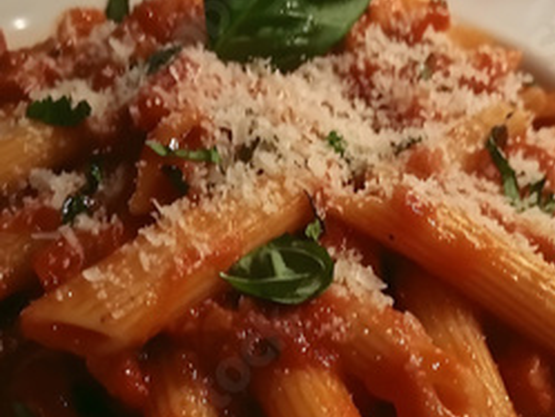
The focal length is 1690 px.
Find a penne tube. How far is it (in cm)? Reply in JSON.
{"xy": [161, 270], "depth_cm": 27.5}
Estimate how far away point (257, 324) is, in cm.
27.7
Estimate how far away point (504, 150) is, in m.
0.33
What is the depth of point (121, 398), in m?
0.28
